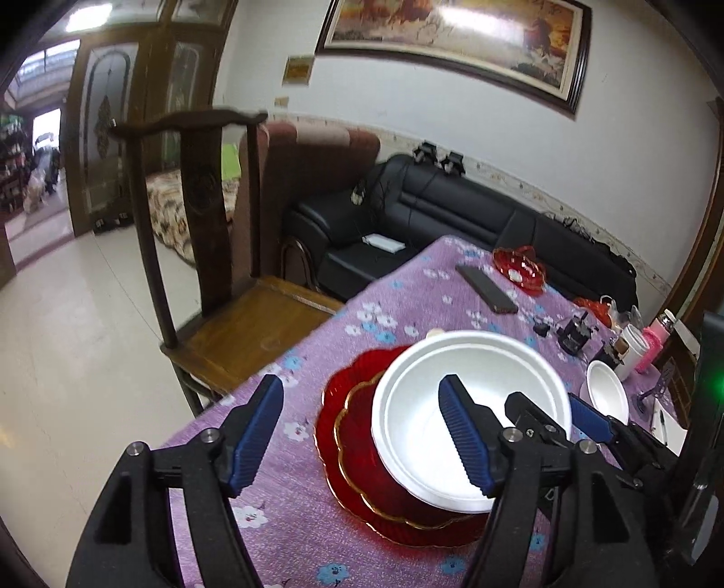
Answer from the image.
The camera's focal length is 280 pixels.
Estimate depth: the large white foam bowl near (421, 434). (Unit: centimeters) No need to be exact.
20 cm
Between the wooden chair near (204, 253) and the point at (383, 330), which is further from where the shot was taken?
The wooden chair near (204, 253)
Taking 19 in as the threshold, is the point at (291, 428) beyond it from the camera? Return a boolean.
False
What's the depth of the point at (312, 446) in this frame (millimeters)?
217 mm
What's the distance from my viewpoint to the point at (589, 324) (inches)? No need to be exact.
17 in
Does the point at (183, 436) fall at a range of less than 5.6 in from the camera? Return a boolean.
False
